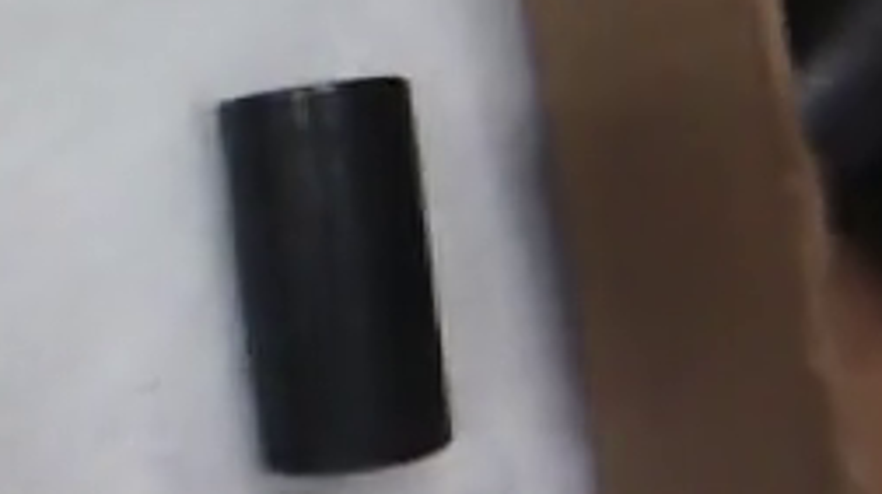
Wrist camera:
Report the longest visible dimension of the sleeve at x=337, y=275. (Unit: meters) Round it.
approx. 0.03 meters

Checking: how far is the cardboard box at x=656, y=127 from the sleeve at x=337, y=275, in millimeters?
approx. 30 millimeters

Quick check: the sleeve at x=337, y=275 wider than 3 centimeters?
nope

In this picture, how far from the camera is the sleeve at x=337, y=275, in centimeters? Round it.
approx. 15 centimeters

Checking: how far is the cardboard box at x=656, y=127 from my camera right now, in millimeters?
approx. 141 millimeters

